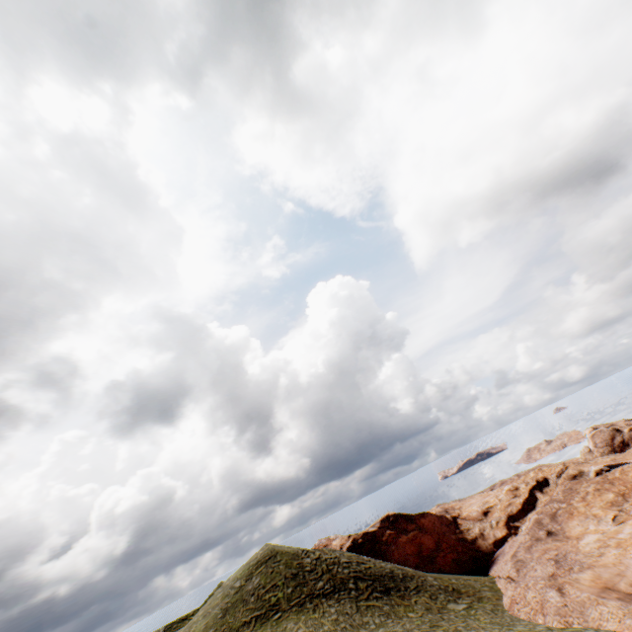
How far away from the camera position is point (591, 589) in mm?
20172

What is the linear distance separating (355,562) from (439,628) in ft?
37.4

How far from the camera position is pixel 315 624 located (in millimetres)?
22859

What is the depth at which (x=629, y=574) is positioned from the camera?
20656mm

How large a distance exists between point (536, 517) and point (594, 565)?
15567 millimetres

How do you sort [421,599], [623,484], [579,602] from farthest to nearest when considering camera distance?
[623,484]
[421,599]
[579,602]

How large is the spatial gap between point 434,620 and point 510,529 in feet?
105

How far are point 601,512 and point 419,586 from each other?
21.6 m

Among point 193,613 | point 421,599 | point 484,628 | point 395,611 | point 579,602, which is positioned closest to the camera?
point 579,602

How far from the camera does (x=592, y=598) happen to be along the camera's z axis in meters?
18.5

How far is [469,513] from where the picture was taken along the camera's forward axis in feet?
183

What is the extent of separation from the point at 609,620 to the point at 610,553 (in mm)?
9085

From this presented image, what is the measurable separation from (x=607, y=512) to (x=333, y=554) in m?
28.5

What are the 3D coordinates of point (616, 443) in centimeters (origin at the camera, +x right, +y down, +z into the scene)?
(6292, 2676, 6612)

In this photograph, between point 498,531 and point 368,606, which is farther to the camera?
point 498,531

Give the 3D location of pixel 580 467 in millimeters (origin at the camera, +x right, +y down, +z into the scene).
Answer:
(39498, 22665, 47250)

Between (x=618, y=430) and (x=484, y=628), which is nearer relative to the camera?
(x=484, y=628)

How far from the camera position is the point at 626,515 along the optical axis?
3048 centimetres

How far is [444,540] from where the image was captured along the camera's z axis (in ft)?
139

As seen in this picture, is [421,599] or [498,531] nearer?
[421,599]

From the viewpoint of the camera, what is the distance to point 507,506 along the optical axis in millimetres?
51375

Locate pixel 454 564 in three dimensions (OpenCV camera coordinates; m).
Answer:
(17.59, 31.49, 40.06)

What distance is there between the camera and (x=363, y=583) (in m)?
27.0
